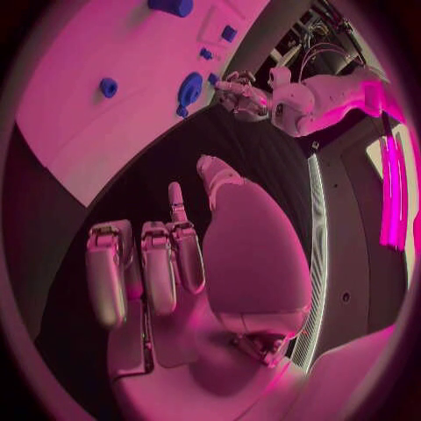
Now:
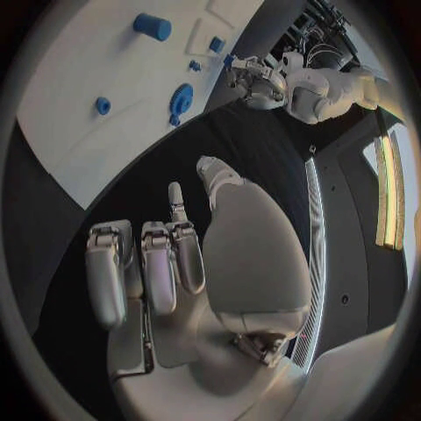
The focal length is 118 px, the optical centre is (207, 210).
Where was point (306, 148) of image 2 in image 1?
[309, 144]
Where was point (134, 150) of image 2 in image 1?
[140, 140]
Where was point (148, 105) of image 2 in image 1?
[157, 92]
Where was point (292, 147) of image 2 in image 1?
[295, 144]
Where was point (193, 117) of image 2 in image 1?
[201, 109]
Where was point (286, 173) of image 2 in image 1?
[289, 169]
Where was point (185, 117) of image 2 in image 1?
[193, 108]
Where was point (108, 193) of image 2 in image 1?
[111, 186]
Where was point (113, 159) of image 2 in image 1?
[118, 149]
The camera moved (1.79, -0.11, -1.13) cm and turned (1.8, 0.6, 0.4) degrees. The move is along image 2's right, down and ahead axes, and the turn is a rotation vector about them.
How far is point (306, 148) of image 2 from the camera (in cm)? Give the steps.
Match in image 1: (309, 144)
Lens distortion: too large to triangulate
Estimated depth ≈ 191.0 cm
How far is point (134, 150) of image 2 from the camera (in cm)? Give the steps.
Match in image 1: (140, 140)
Lens distortion: too large to triangulate
Estimated depth ≈ 19.3 cm
